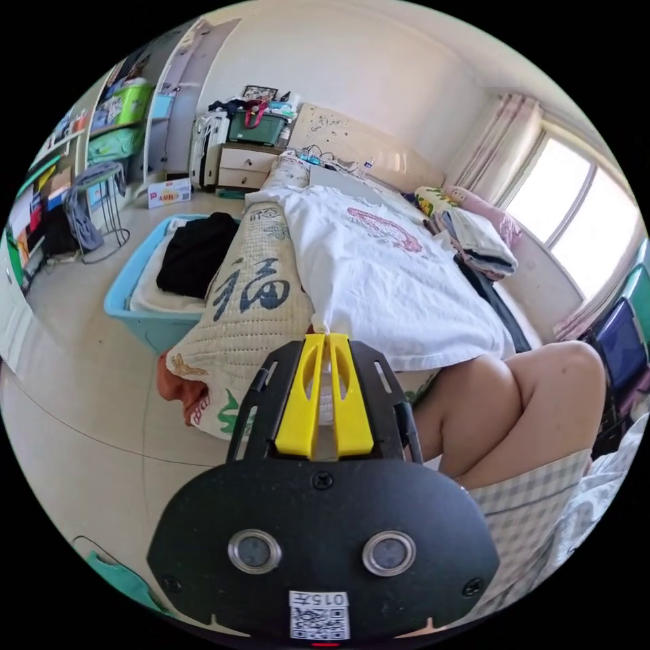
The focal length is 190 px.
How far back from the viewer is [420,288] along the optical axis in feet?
0.95

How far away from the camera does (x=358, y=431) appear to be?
0.214 ft

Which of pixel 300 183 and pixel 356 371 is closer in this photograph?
pixel 356 371

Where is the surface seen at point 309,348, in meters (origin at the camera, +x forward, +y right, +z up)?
(0.109, -0.011, -0.009)

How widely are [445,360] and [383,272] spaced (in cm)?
15.2

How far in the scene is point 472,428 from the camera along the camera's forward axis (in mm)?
228

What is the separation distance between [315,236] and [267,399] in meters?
0.25

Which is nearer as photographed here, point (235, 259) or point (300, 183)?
point (235, 259)

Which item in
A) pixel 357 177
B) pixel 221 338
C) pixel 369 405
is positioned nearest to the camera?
pixel 369 405

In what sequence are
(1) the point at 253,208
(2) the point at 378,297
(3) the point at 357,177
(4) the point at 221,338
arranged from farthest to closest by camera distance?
1. (3) the point at 357,177
2. (1) the point at 253,208
3. (2) the point at 378,297
4. (4) the point at 221,338

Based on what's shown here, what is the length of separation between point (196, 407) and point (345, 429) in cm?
30.7

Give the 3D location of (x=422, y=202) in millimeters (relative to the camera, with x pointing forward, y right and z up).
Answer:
(1443, 902, 1251)

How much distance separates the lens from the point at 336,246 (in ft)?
0.81

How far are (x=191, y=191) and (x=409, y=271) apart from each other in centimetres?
198.3

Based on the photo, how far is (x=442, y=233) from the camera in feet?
2.26

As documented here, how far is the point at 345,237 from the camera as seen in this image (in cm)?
30.3

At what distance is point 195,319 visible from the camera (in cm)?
35.2

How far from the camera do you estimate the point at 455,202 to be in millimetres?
1272

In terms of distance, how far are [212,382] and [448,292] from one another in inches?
17.24

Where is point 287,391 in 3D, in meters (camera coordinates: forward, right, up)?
(0.081, -0.018, -0.026)

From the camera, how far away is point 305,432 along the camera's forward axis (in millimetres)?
65

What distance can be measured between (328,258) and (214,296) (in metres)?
0.14

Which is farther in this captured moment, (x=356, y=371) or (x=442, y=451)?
(x=442, y=451)
